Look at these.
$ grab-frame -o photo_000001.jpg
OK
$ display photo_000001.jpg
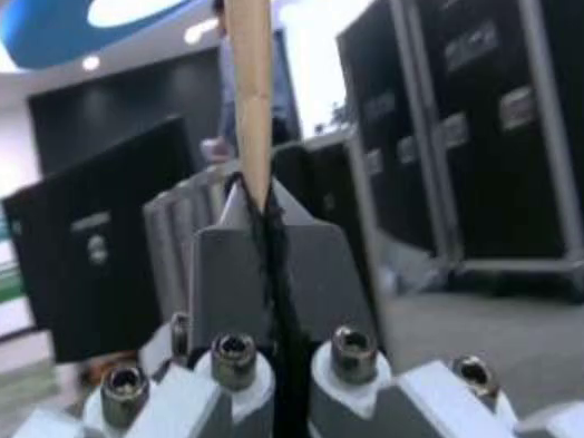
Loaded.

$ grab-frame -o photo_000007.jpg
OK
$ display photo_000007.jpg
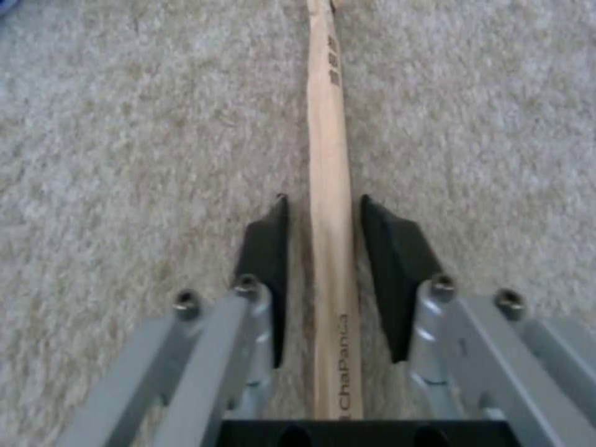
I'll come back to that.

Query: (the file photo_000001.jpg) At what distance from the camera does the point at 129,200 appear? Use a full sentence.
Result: The z-distance from the camera to the point at 129,200 is 2.89 m.
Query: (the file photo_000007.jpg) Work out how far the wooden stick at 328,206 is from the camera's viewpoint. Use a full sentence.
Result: The wooden stick at 328,206 lies at roughly 0.12 m from the camera.
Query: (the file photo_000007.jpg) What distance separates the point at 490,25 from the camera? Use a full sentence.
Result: Relative to the camera, the point at 490,25 sits at a depth of 0.15 m.
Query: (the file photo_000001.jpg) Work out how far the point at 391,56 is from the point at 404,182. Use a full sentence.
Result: The real-world distance between the point at 391,56 and the point at 404,182 is approximately 0.51 m.
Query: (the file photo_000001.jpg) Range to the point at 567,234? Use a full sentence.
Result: The camera sees the point at 567,234 at a depth of 2.26 m.
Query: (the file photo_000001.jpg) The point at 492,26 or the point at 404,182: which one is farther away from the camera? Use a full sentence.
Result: Out of the point at 492,26 and the point at 404,182, the one further from the camera is the point at 404,182.
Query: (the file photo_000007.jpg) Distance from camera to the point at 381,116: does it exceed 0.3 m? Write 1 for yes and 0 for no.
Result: 0
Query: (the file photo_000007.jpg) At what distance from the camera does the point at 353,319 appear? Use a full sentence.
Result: Looking through the camera, the point at 353,319 is about 0.11 m away.
